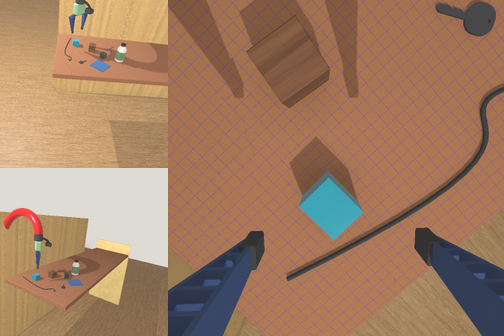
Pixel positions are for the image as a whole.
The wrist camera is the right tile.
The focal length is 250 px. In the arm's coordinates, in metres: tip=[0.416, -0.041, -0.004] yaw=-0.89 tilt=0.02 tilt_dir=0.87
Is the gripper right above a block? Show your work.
Block: at (330, 205)
Spot straight below the gripper: (334, 205)
Offset right in the picture ≈ -0.004 m
Offset up in the picture ≈ 0.000 m
Picture right, in the arm's axes = (cos(yaw), sin(yaw)) = (cos(-0.89), sin(-0.89)) = (0.629, -0.777)
Picture up, in the arm's axes = (-sin(yaw), cos(yaw)) = (0.777, 0.629)
Move = offset right * picture right + offset up * picture up = -0.004 * (0.629, -0.777) + 0.000 * (0.777, 0.629) = (-0.003, 0.003) m
Goal = tip + move = (0.416, -0.041) + (-0.003, 0.003) = (0.413, -0.038) m
Length of the move = sqrt((-0.003)^2 + 0.003^2) = 0.004 m
Lined up (within 0.02 m)? 0.004 < 0.02, so yes
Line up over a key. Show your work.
Key: at (472, 16)
Spot straight below the gripper: (334, 205)
Offset right in the picture ≈ 0.128 m
Offset up in the picture ≈ 0.166 m
Picture right, in the arm's axes = (cos(yaw), sin(yaw)) = (cos(-0.89), sin(-0.89)) = (0.629, -0.777)
Picture up, in the arm's axes = (-sin(yaw), cos(yaw)) = (0.777, 0.629)
Move = offset right * picture right + offset up * picture up = 0.128 * (0.629, -0.777) + 0.166 * (0.777, 0.629) = (0.209, 0.005) m
Goal = tip + move = (0.416, -0.041) + (0.209, 0.005) = (0.625, -0.036) m
Length of the move = sqrt(0.209^2 + 0.005^2) = 0.209 m
Lined up before moving (within 0.02 m)? 0.209 >= 0.02, so no
